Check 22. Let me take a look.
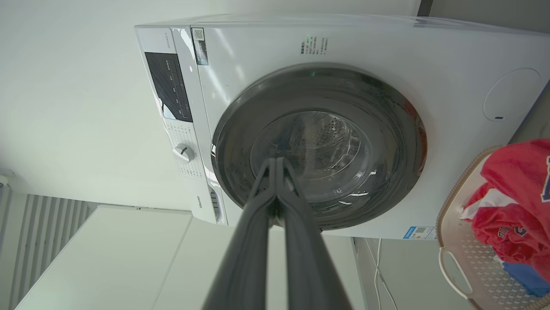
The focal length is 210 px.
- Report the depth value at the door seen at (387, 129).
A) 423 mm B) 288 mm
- A
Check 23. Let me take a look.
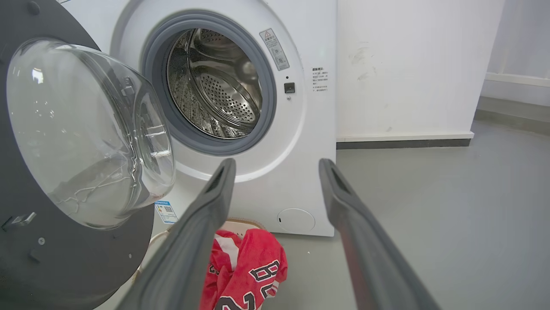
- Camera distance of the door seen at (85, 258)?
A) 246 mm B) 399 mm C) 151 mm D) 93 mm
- A
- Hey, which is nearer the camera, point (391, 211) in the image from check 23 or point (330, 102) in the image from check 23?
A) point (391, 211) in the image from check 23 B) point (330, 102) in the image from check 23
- B
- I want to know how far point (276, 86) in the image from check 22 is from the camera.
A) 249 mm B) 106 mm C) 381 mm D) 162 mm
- C
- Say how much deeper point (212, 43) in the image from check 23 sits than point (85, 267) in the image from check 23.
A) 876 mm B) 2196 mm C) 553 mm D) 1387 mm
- C
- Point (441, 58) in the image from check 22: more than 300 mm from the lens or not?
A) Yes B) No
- A
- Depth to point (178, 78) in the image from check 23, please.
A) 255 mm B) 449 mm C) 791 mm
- C
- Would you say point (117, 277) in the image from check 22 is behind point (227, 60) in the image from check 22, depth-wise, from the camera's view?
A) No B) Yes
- B
